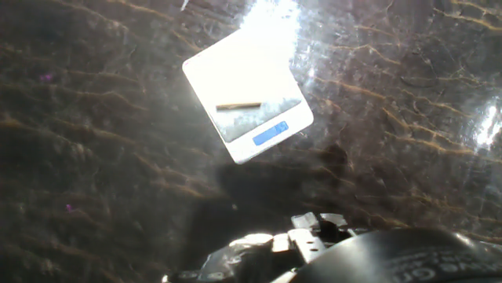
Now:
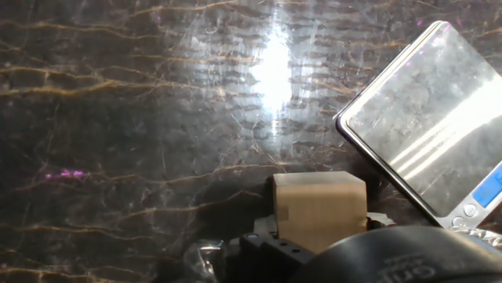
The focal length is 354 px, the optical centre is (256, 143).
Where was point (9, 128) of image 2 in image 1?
out of view
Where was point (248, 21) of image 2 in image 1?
out of view
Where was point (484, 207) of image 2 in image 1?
[257, 145]
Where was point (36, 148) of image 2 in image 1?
out of view
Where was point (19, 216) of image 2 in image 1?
out of view
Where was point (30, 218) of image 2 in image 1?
out of view
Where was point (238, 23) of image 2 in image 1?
out of view
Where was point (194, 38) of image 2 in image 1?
out of view
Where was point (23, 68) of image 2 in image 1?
out of view
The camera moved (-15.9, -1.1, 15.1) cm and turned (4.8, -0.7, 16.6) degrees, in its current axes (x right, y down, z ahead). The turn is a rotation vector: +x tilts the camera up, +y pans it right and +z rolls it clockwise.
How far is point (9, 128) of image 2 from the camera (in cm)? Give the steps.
Same point in image 1: out of view, so can't triangulate
Depth ≈ 26.0 cm
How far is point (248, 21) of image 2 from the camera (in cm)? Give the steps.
Same point in image 1: out of view, so can't triangulate
Depth ≈ 26.3 cm
